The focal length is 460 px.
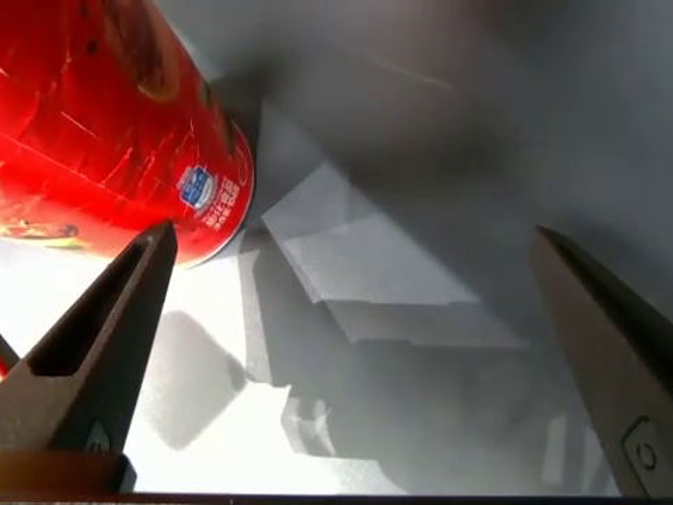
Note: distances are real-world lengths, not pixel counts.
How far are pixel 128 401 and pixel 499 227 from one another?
136 millimetres

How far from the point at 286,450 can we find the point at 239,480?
2.1cm

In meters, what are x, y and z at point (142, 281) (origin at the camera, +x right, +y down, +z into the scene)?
(-0.042, 0.006, 0.097)

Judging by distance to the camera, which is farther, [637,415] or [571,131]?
[571,131]

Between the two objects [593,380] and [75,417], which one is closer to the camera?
[75,417]

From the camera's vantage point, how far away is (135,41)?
9.1 centimetres

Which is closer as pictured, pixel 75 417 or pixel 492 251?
pixel 75 417

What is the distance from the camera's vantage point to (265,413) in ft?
0.56

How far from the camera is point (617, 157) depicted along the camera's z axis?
174mm

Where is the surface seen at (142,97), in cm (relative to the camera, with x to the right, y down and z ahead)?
(-4.2, -3.3, 9.6)

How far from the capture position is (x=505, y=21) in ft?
0.60

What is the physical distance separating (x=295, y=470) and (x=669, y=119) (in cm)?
19.1

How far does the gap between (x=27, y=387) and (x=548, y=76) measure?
0.19 metres

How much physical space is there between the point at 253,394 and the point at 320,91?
0.401 feet

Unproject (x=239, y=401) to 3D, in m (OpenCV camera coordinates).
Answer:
(-0.037, 0.056, 0.171)

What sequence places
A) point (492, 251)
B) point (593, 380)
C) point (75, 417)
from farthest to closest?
point (492, 251), point (593, 380), point (75, 417)

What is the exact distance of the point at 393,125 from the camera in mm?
181

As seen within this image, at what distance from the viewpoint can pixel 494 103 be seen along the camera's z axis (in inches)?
7.11

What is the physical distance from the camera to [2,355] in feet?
0.58

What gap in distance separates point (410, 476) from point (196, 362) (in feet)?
0.29

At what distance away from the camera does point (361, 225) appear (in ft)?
0.57

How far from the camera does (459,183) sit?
17.6 centimetres

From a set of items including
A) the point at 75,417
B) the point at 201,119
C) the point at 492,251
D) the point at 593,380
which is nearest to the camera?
the point at 75,417
